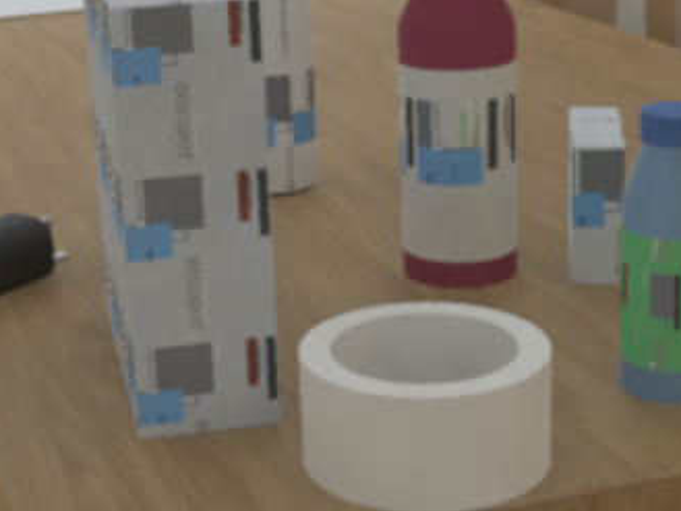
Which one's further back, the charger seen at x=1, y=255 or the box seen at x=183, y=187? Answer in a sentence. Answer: The charger is further.
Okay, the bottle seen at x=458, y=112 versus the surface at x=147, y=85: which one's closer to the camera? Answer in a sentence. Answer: It's the surface at x=147, y=85.
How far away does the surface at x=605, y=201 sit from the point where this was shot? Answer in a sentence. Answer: The camera is 85.0 centimeters from the surface at x=605, y=201.
